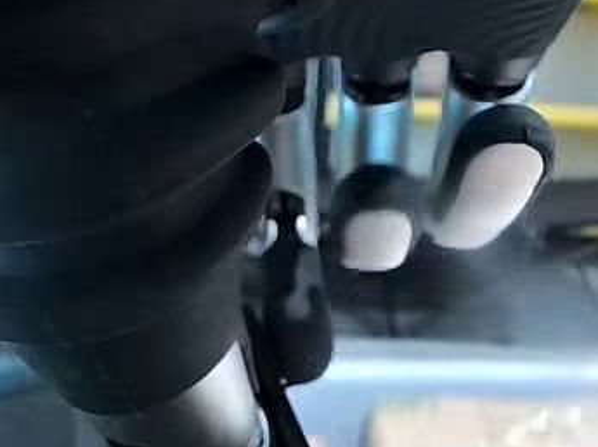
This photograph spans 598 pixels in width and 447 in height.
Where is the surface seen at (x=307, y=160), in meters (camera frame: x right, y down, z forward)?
(0.002, -0.015, 0.130)

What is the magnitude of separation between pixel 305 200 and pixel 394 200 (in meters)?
0.023

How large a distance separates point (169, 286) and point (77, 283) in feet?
0.035

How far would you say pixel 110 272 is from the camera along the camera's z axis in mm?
61

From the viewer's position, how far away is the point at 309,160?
0.130m

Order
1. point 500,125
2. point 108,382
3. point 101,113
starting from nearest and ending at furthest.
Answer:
point 101,113 < point 108,382 < point 500,125

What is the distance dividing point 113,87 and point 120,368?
0.039 m

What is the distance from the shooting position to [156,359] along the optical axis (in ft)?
0.233

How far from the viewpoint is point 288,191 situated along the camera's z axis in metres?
0.127

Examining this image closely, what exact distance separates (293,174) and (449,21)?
0.058 m

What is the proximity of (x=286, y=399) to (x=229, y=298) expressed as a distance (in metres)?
0.048

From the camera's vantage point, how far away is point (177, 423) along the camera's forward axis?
80 mm

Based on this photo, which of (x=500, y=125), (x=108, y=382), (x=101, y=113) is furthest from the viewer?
(x=500, y=125)

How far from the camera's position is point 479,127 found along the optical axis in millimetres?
102

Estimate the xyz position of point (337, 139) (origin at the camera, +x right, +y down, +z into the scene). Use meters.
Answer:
(0.009, -0.019, 0.125)

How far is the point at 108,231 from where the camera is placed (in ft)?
0.198

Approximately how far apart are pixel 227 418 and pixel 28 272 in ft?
0.142

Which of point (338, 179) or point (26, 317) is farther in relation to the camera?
point (338, 179)

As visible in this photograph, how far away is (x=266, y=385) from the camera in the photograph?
119mm

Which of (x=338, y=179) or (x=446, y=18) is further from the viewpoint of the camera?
(x=338, y=179)

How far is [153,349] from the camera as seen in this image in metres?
0.070

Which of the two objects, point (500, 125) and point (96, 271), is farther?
point (500, 125)

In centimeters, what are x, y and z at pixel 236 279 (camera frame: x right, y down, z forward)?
(-0.9, 0.8, 7.6)
